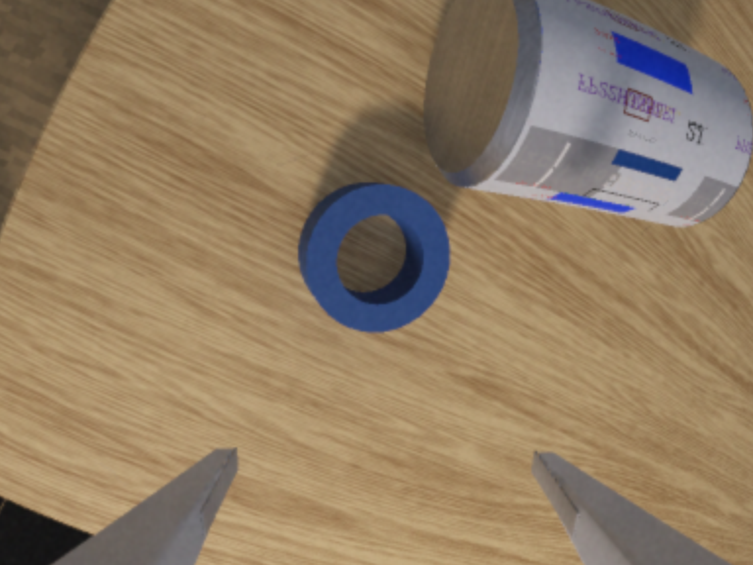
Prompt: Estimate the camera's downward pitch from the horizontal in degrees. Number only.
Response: 69

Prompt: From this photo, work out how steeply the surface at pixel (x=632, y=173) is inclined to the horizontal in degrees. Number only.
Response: 39

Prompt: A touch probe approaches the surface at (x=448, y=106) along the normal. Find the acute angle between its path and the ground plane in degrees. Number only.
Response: 0

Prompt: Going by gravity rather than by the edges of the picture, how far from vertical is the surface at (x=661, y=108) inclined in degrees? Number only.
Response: 88

